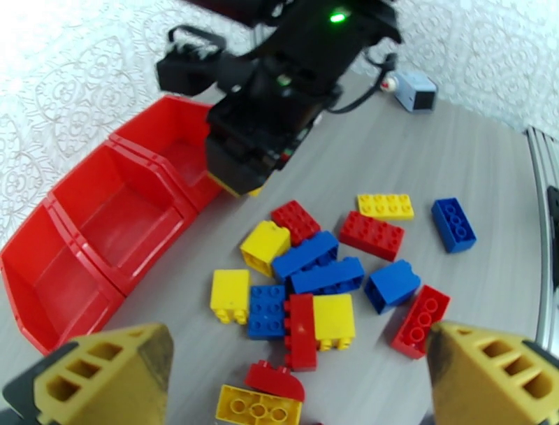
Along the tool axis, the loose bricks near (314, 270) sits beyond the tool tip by 5.5 inches.
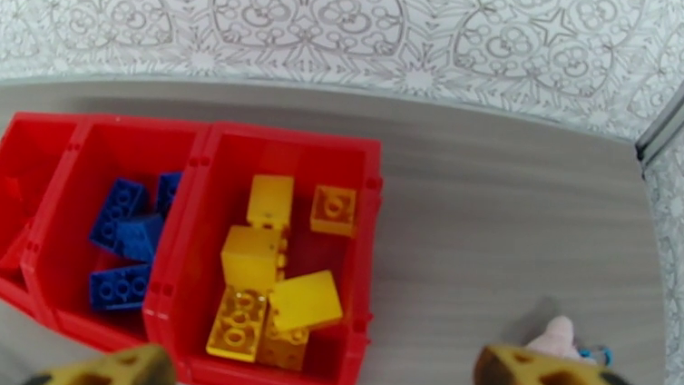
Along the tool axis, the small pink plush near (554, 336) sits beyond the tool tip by 3.6 inches.
